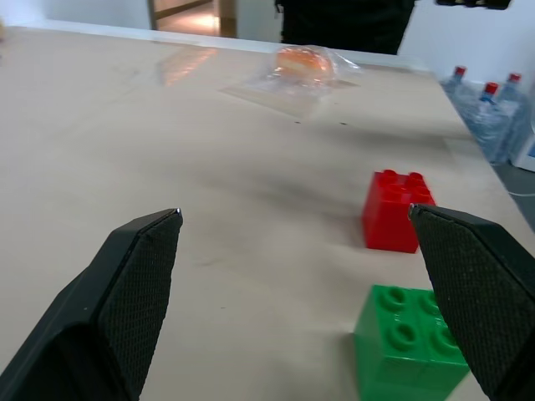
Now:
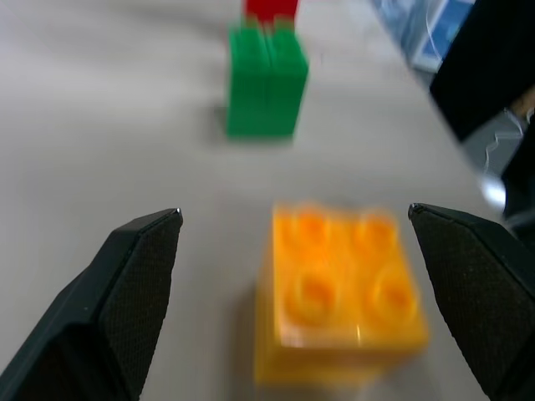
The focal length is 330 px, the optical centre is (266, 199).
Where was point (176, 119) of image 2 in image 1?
[307, 356]
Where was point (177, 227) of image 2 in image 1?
on the gripper
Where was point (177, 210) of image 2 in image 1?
on the gripper
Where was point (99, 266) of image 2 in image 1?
on the gripper
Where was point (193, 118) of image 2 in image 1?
[324, 355]
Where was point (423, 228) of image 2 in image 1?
on the gripper
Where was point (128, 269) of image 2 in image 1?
on the gripper
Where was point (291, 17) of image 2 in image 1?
hidden
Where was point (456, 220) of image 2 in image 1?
on the gripper
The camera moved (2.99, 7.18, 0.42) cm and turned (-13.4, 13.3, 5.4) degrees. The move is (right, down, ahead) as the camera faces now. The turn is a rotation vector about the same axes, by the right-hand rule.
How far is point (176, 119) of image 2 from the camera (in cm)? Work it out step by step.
Same point in image 1: (307, 356)
Lens distortion: small
Without the rotation = (307, 356) rotated by (13.4, -13.3, -5.4) degrees = (240, 268)
Disparity in y = 268 - 119 = 149 px
Pixels from centre = 268 - 199 = 69 px
Depth = (focal length * move down - pixels from centre * move ahead) / disparity = (330 * 7.18 - 69 * 0.42) / 149 = (2369.4 - 28.98) / 149 = 2340.42 / 149 = 15.7 cm
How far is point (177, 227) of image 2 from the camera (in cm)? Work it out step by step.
Same point in image 1: it moves with the camera, so can't triangulate
Depth by eye ≈ 9.7 cm
